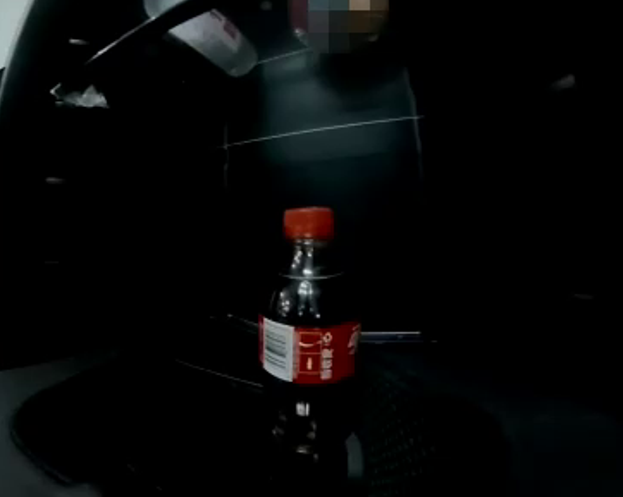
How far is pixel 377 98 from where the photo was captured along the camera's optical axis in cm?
32.3

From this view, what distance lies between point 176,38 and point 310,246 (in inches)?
13.59

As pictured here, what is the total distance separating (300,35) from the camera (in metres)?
0.295

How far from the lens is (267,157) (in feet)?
1.214

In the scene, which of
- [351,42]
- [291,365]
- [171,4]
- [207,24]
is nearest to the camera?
[291,365]

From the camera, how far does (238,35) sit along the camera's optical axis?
302mm

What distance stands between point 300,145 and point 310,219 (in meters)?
0.251

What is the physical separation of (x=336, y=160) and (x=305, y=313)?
0.265 m

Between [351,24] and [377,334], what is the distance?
408 mm

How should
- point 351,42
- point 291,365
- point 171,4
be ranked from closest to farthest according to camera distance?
1. point 291,365
2. point 171,4
3. point 351,42

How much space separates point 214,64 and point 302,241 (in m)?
0.363

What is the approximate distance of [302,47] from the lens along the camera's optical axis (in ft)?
1.092

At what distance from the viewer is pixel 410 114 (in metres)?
0.312

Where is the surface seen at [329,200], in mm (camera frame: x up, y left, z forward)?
(65, -25, 354)

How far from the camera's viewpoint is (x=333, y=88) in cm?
33.8

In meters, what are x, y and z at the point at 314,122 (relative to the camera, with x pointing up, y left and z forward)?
(0.178, -0.008, 0.350)

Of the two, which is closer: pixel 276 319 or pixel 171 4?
pixel 276 319

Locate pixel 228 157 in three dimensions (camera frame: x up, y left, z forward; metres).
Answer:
(0.146, 0.129, 0.382)

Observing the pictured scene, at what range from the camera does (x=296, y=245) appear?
0.482 ft

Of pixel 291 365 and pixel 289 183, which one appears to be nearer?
pixel 291 365

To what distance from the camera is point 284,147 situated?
0.363 metres

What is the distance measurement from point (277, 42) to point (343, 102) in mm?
154

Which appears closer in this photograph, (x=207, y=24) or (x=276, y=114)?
(x=207, y=24)
